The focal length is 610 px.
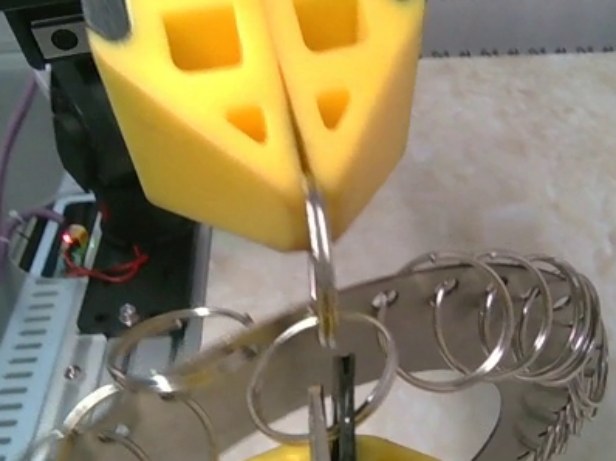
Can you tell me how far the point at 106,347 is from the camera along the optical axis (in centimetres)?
39.6

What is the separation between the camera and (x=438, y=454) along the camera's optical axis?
0.336 m

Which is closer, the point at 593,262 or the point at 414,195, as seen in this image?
the point at 593,262

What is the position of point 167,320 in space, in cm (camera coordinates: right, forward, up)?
(-9.2, 40.7, -6.0)

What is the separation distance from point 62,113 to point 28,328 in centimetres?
14.8

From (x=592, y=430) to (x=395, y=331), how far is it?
0.262m

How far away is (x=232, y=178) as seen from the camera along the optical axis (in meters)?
0.087

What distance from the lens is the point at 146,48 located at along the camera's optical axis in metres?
0.086

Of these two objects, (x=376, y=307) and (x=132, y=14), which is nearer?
(x=132, y=14)

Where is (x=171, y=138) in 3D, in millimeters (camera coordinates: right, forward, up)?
(-20, 89, 13)

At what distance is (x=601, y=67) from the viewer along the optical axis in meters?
0.633

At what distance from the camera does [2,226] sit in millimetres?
479

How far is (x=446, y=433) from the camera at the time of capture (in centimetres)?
34.4

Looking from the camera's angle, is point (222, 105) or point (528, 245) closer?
point (222, 105)

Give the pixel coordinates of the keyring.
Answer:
[465, 373]

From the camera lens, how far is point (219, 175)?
88mm

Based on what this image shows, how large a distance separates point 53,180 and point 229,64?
47.3cm

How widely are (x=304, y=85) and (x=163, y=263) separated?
1.209 feet
